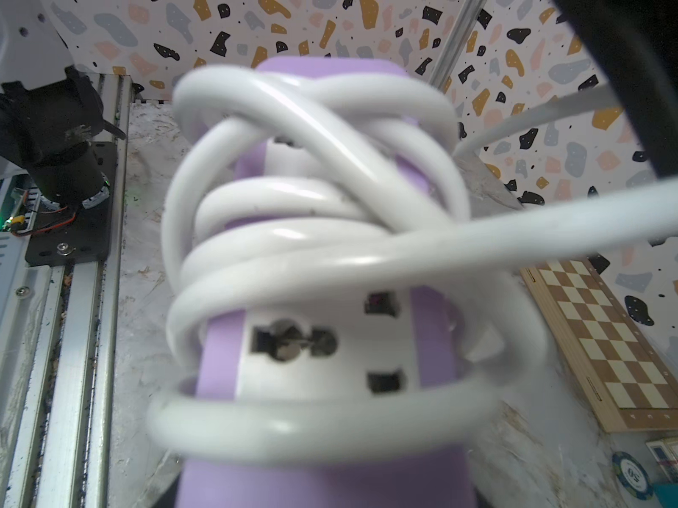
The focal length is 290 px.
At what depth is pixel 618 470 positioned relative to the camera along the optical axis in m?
0.330

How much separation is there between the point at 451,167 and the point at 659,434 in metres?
0.510

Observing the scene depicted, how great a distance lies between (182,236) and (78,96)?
32.1 cm

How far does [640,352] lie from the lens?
1.323 ft

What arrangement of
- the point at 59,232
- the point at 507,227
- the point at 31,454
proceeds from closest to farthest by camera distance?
1. the point at 507,227
2. the point at 31,454
3. the point at 59,232

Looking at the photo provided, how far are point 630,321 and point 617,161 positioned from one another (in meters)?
0.252

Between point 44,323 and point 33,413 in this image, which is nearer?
point 33,413

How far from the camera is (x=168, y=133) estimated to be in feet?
1.508

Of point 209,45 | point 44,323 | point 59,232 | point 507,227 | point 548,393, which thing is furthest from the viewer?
point 209,45

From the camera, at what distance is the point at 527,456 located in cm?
31.3

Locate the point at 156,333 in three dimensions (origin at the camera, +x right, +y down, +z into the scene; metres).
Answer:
(-0.187, 0.076, 0.280)

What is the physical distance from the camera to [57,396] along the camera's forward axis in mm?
230

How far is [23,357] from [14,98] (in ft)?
0.685

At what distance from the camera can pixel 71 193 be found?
310 mm

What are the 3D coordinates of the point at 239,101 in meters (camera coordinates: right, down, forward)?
(-0.020, -0.028, 0.056)

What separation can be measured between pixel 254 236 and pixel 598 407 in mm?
482

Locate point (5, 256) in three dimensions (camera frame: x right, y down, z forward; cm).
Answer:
(-35.5, 0.3, 28.0)

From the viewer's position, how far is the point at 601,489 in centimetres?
31.5

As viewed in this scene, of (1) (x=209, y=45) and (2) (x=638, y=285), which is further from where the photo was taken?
(1) (x=209, y=45)

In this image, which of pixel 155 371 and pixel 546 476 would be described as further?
pixel 546 476

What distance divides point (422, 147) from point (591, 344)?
0.467 meters

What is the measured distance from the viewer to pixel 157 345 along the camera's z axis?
0.900 feet

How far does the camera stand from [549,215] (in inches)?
1.73
